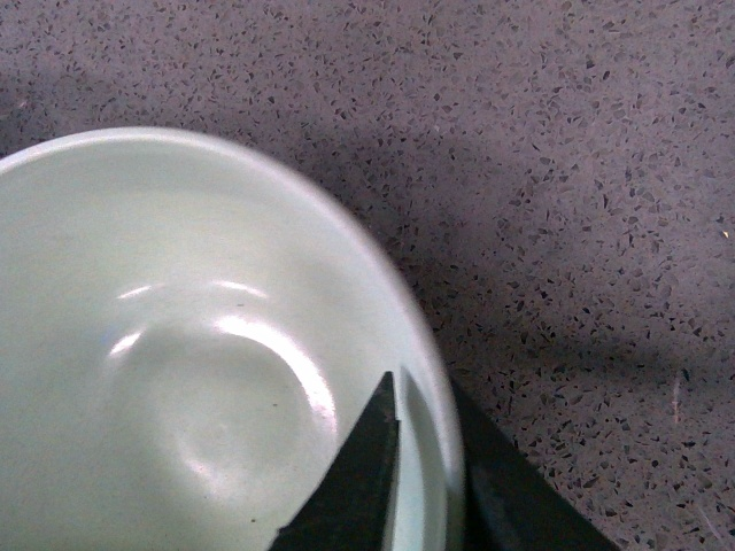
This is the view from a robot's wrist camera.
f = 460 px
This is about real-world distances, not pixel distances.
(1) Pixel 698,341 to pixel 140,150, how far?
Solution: It comes to 14.3 cm.
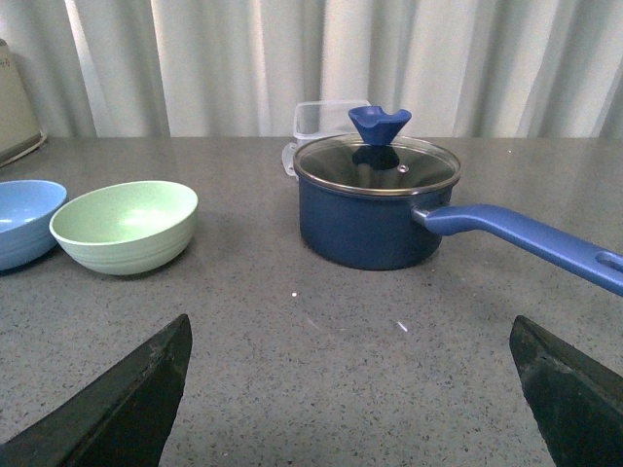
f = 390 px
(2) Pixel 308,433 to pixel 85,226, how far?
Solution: It comes to 30.8 cm.
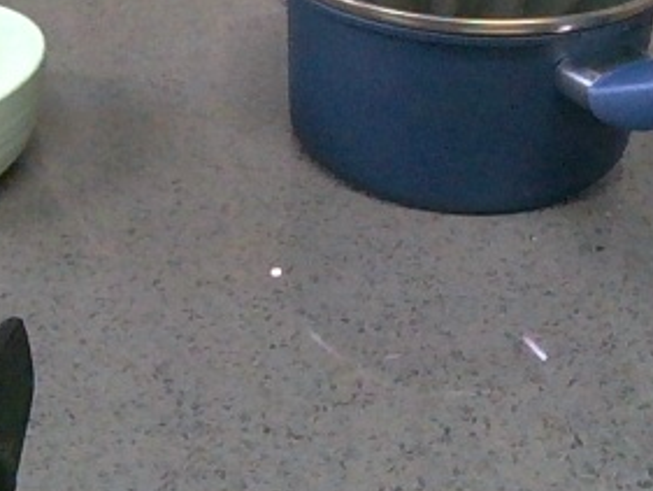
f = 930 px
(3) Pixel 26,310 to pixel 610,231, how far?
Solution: It comes to 22.8 cm.
